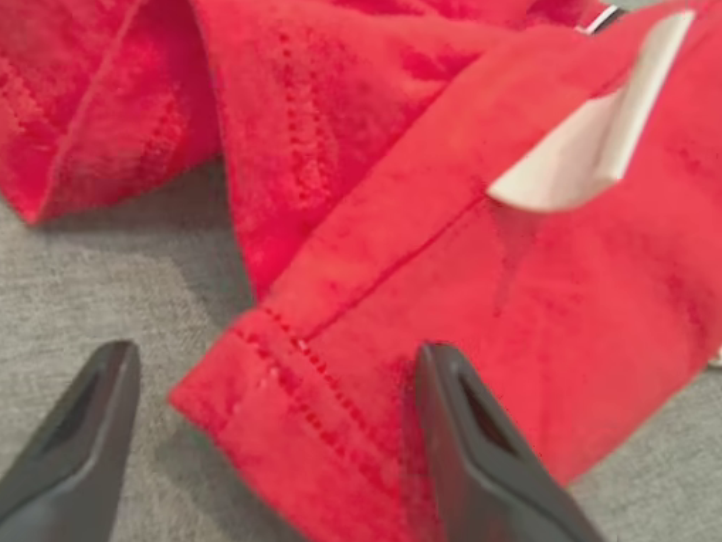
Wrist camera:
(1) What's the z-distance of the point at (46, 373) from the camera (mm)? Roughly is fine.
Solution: 103 mm.
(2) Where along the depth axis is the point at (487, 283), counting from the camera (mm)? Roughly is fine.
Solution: 112 mm.
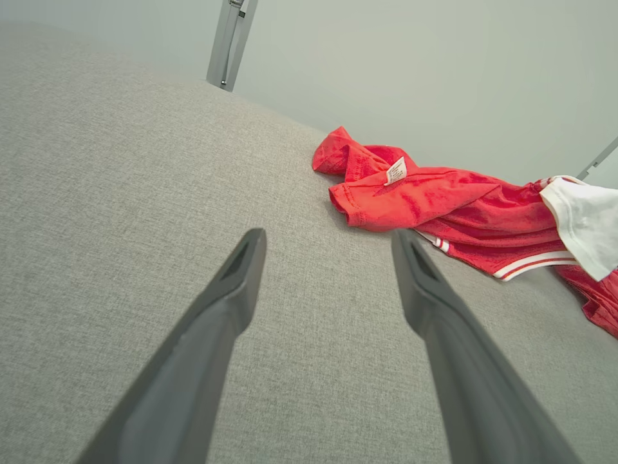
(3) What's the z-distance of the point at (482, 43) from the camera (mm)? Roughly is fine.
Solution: 634 mm.
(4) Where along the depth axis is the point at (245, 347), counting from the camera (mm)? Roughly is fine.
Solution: 199 mm.
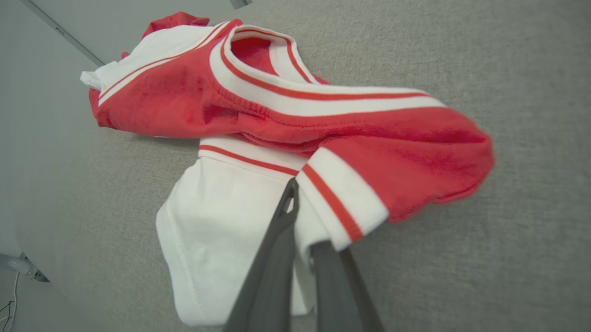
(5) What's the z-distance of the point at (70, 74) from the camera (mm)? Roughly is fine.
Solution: 1021 mm.
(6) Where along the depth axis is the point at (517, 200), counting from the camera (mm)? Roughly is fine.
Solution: 84 mm.
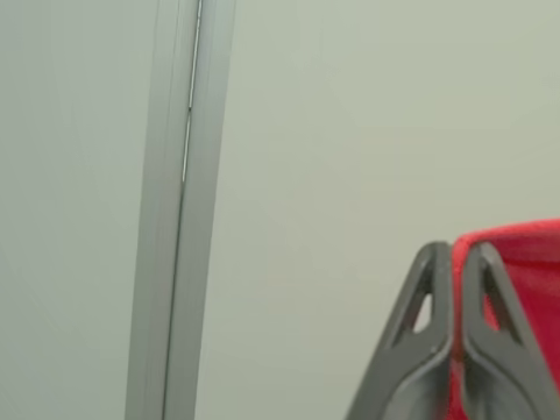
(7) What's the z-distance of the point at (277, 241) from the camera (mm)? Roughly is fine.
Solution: 597 mm.
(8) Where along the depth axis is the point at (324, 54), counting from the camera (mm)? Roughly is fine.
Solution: 572 mm.
